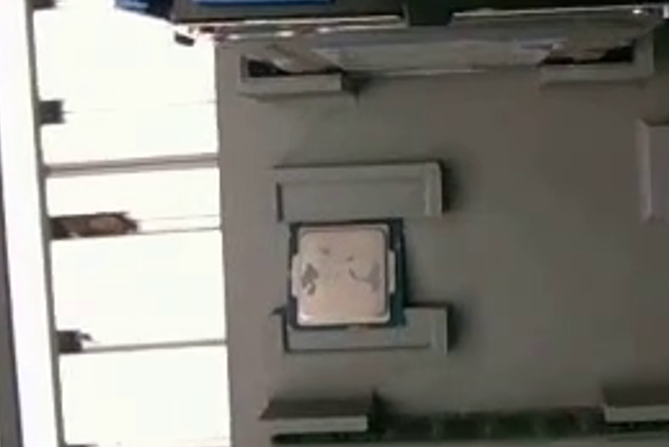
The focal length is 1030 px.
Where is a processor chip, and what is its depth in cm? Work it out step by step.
Location: (344, 277)
Endpoints: (293, 276), (393, 276)
Apparent size = 393 - 293 = 100 px
Physical size ~ 3.3 cm
Depth = focal length * physical size / apparent size = 1030 * 3.3 / 100 = 34.0 cm
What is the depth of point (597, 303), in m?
0.342
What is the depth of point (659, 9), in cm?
19.8
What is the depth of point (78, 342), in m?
0.352
